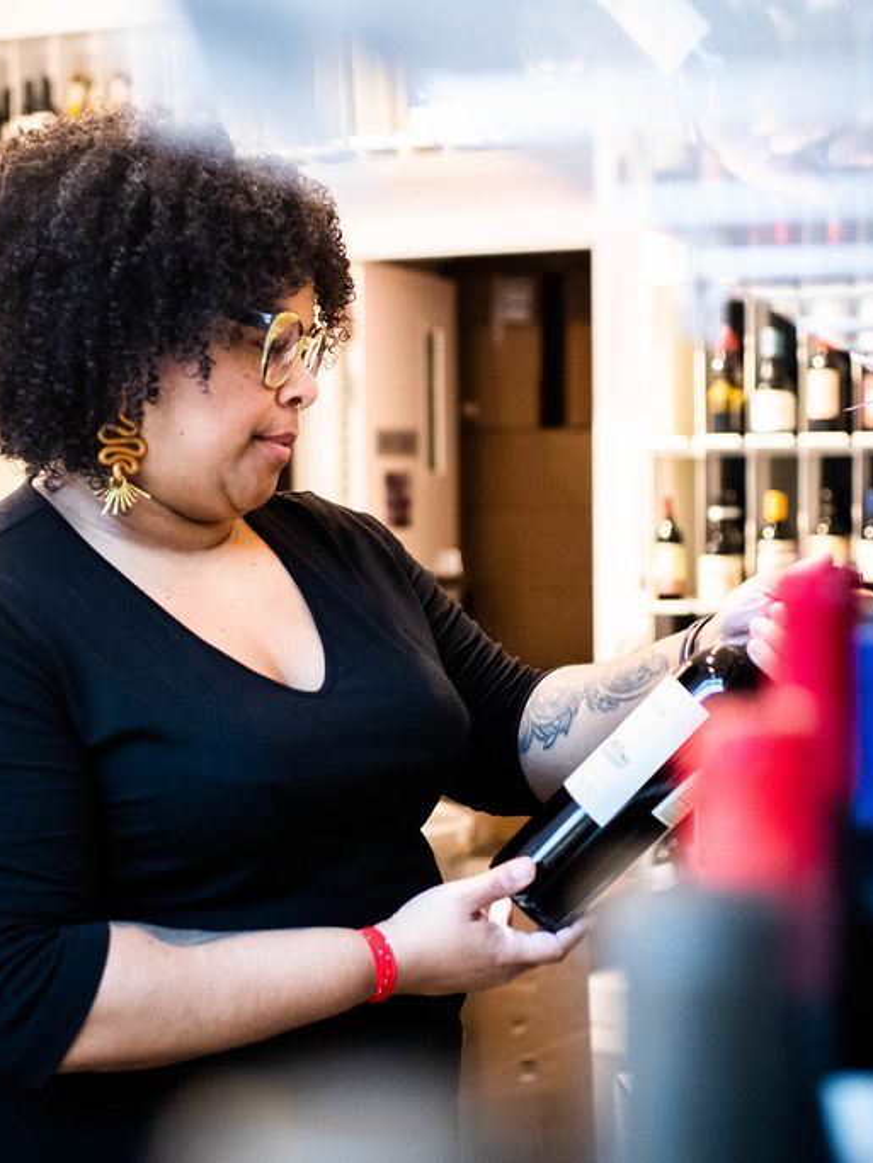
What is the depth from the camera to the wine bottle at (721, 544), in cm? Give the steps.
Edge pixels: (722, 489), (722, 598)
Actual size across the view ~ 27.0 cm
Size in the image = 598 - 489 = 109 px
Focal length ~ 1660 px
Depth = focal length * actual size / size in the image = 1660 * 27.0 / 109 = 411.2 cm
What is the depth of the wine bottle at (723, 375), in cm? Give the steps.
Edge pixels: (729, 300), (729, 433)
Actual size across the view ~ 33.2 cm
Size in the image = 433 - 300 = 133 px
Depth = focal length * actual size / size in the image = 1660 * 33.2 / 133 = 414.4 cm
